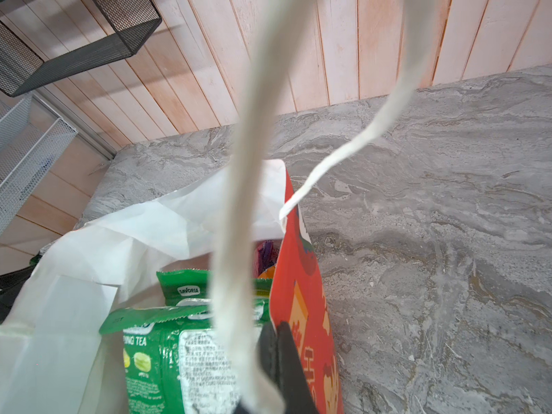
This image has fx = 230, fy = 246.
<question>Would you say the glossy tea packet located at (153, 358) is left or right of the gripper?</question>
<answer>left</answer>
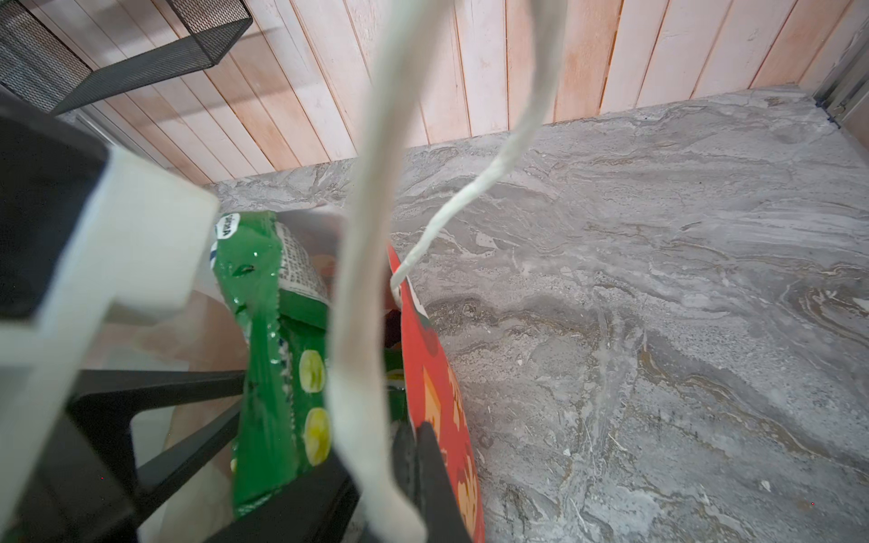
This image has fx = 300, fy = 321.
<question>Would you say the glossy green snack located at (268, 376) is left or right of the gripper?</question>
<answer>left</answer>
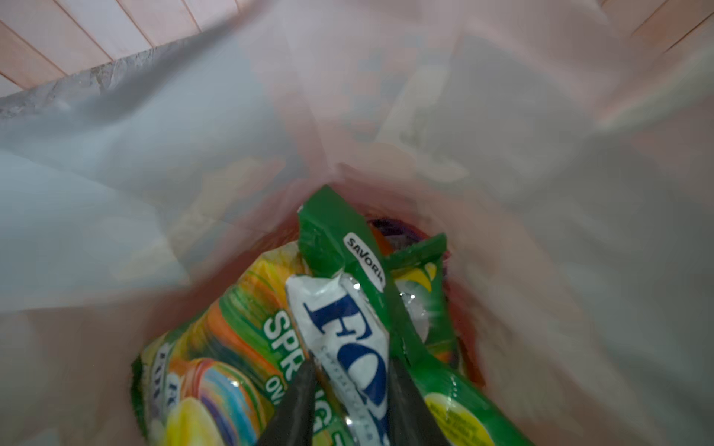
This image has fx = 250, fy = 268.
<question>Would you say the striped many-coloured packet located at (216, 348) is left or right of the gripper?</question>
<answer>left</answer>
